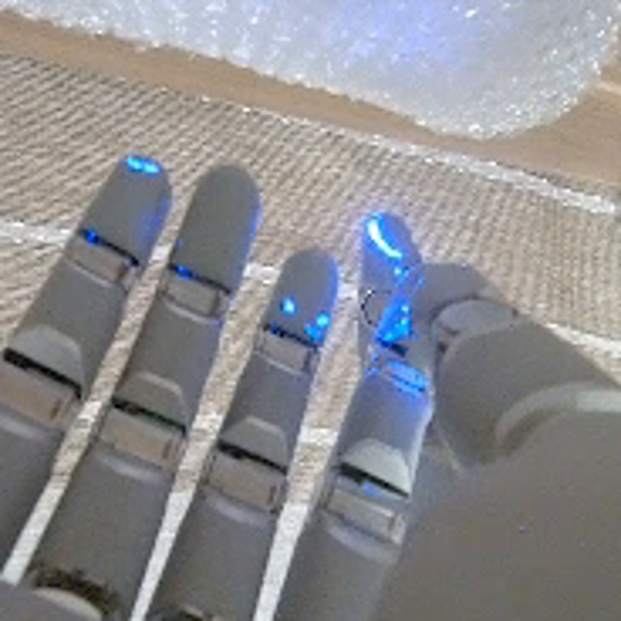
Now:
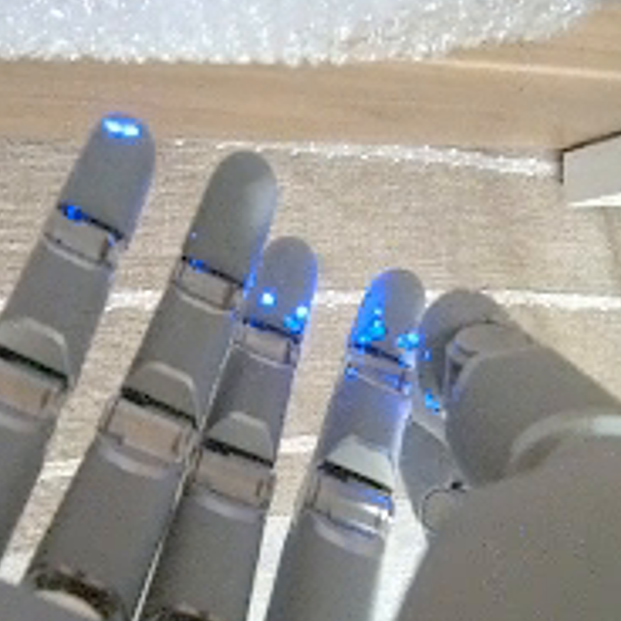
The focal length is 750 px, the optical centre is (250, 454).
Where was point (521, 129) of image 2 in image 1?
[592, 162]
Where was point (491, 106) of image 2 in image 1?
[564, 125]
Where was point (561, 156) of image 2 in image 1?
out of view
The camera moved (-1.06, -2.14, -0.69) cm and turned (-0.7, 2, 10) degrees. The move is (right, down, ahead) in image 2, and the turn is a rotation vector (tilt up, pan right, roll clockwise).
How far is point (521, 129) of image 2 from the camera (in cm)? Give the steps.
Match in image 1: (592, 162)
Lens distortion: small, but non-square pixels can throw off triangulation
Depth: about 57.3 cm
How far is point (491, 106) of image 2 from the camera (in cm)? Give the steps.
Match in image 1: (564, 125)
Lens distortion: small, but non-square pixels can throw off triangulation
Depth: about 50.9 cm
